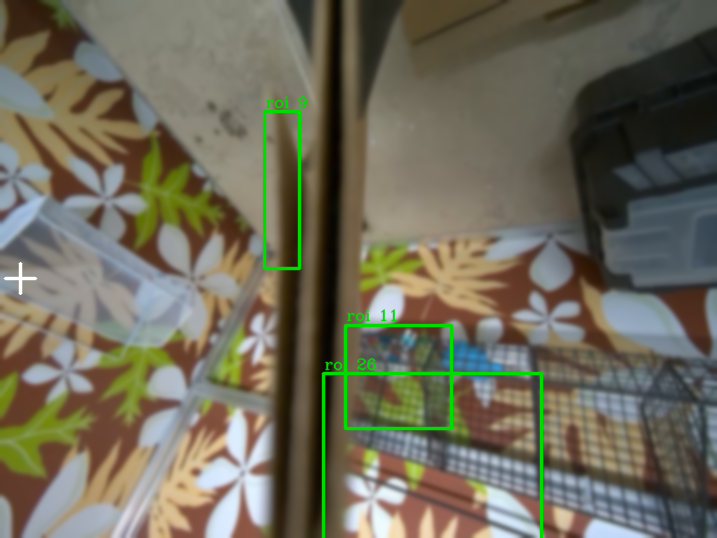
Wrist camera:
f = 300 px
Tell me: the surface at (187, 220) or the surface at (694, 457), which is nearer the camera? The surface at (694, 457).
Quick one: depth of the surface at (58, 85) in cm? 51.1cm.
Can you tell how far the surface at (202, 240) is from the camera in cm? 75.2cm.
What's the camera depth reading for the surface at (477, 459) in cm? 39.8cm.
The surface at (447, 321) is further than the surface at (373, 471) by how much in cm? 10.8cm.
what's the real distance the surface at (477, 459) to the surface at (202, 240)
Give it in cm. 72.4cm.
